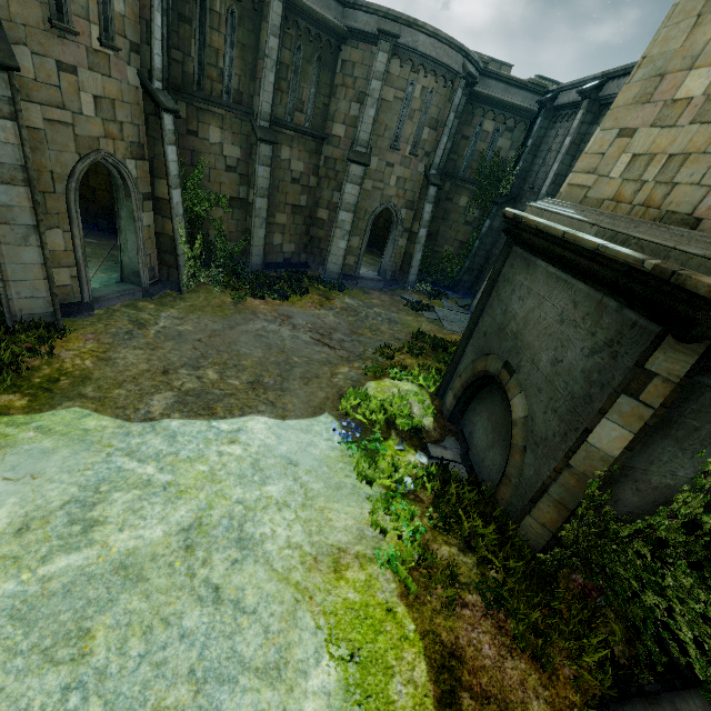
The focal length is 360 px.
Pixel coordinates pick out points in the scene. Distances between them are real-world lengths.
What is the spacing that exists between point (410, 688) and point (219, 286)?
12.3 m

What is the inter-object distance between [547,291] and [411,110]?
1306cm

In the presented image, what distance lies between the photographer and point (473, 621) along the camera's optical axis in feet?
16.0

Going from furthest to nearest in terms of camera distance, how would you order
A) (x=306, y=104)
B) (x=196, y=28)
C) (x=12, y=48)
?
(x=306, y=104), (x=196, y=28), (x=12, y=48)

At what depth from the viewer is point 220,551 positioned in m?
4.82

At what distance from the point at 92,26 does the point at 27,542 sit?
10.3m

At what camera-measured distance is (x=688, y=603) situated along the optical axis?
4.87 metres

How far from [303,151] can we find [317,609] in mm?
16255

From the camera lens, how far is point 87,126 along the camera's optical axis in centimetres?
839

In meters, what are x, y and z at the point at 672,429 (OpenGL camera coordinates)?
(4.03, -0.94, -4.51)

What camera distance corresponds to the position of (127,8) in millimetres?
8445

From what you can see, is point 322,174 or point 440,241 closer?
point 322,174

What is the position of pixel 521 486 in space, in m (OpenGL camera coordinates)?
(2.77, -2.18, -5.93)

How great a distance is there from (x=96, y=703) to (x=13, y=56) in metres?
10.3

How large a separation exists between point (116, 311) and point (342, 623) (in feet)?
33.1

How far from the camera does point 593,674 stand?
14.8 feet

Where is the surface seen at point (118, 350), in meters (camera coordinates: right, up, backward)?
(-5.75, 0.12, -8.62)

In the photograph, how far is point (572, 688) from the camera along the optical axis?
4.42m

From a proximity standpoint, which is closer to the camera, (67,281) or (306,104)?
(67,281)

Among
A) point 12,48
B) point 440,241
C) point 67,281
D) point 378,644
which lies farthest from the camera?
point 440,241

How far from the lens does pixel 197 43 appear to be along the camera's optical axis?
10984mm

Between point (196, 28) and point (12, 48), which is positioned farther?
point (196, 28)

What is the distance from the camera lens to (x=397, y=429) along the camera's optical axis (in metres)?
8.55
